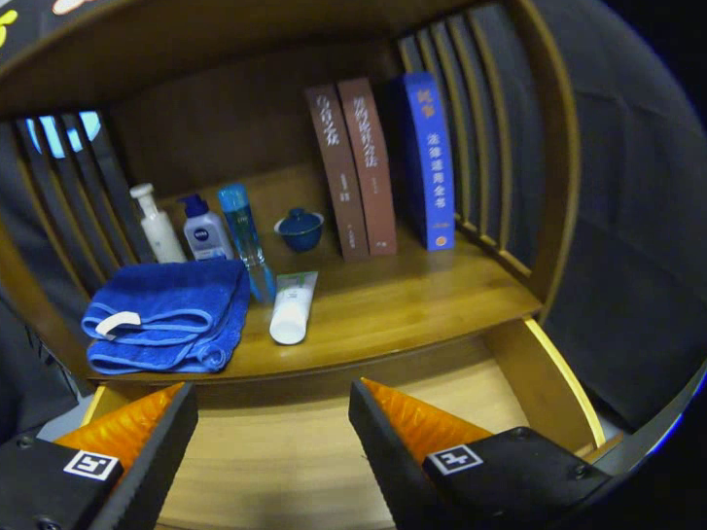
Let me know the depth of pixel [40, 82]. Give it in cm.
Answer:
around 12.8 centimeters
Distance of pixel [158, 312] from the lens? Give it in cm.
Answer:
around 28.4 centimeters
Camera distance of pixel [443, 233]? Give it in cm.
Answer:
around 43.0 centimeters
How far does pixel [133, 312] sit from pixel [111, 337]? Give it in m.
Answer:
around 0.044 meters
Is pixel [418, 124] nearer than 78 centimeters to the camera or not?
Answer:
yes
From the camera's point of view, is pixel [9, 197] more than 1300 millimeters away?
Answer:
no
